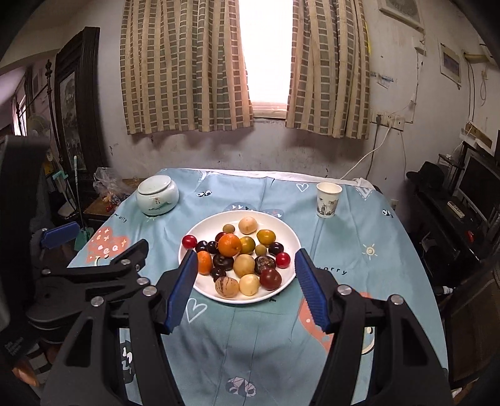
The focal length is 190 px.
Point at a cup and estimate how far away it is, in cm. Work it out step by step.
Location: (328, 200)
Opposite edges: (329, 182), (329, 217)
Apparent size = 217 − 182 = 35 px
Actual size ≈ 9.4 cm
Depth = focal length × actual size ÷ apparent size = 190 × 9.4 ÷ 35 = 51.0 cm
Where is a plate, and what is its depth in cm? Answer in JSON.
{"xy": [291, 247], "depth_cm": 40.4}
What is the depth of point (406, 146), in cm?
88.8
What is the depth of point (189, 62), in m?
0.80
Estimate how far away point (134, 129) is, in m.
1.10
